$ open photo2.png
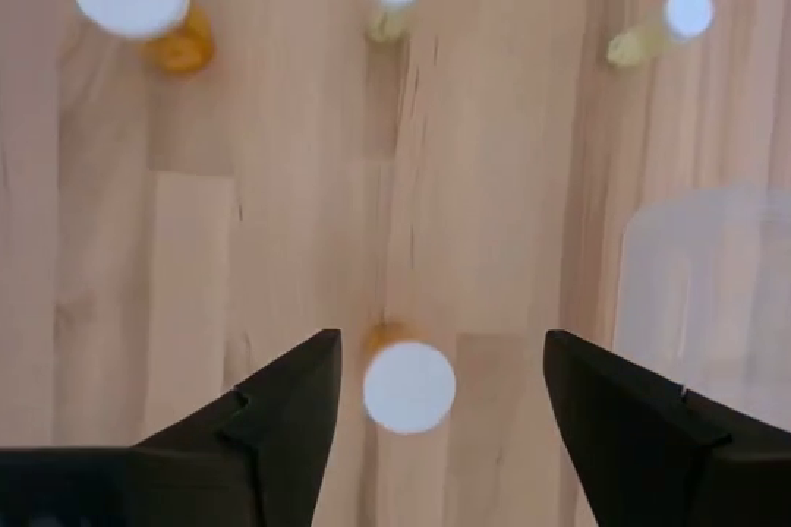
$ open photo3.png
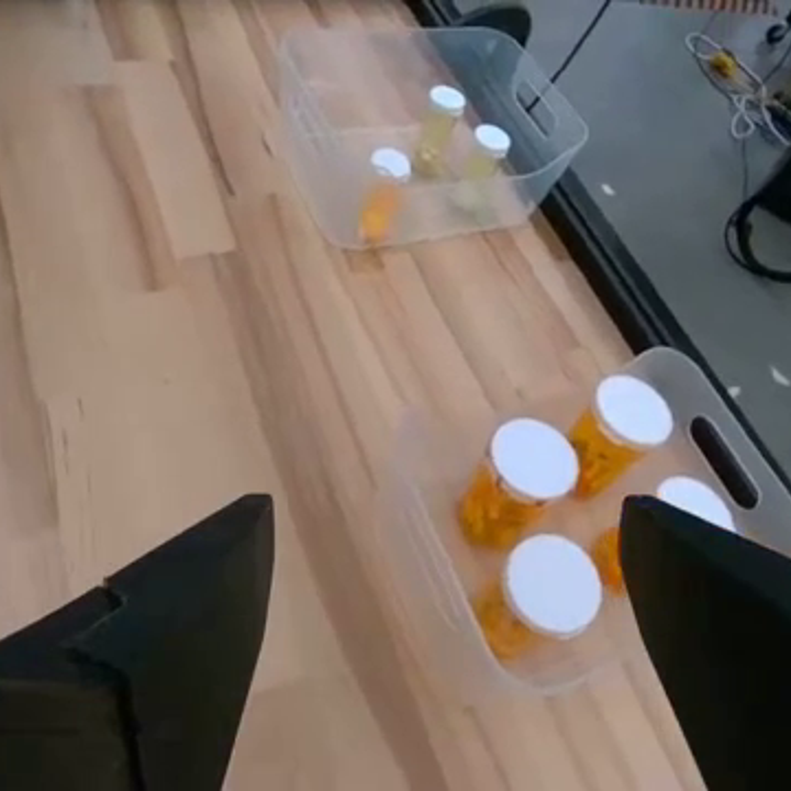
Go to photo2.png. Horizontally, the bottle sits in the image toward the left.
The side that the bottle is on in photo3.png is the right.
